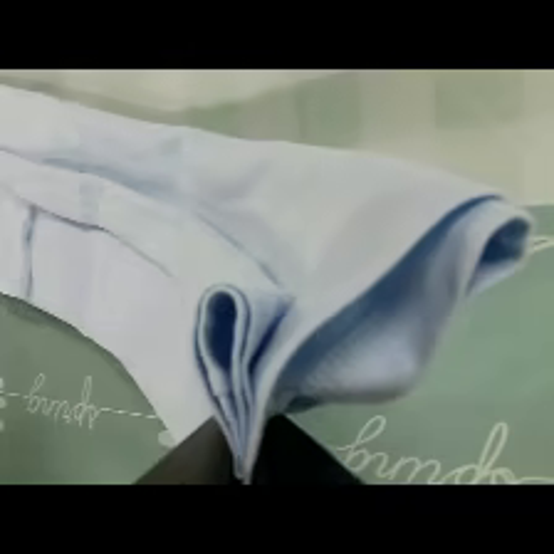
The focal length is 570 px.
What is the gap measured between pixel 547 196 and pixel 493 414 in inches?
4.31

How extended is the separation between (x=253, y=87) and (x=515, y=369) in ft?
0.709

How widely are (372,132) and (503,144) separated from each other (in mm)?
66

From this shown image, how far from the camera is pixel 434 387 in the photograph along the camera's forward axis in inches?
11.98

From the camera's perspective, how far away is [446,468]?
30.6 cm

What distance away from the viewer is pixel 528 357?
0.276 meters

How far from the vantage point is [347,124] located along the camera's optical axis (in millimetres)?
311

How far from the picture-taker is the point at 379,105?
29.8cm

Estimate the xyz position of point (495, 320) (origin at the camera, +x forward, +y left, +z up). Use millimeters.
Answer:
(283, -127, -6)

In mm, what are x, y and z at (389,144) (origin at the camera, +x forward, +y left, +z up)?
(299, -79, 86)

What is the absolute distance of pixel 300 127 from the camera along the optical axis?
1.075 ft

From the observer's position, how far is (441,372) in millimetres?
301

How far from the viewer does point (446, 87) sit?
0.281 meters

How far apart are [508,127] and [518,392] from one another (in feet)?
0.420

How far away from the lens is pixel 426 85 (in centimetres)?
28.5

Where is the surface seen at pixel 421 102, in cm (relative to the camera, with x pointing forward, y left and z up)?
(28.7, -9.2, 10.4)

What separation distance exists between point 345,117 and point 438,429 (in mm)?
177

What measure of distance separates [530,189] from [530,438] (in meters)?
0.121
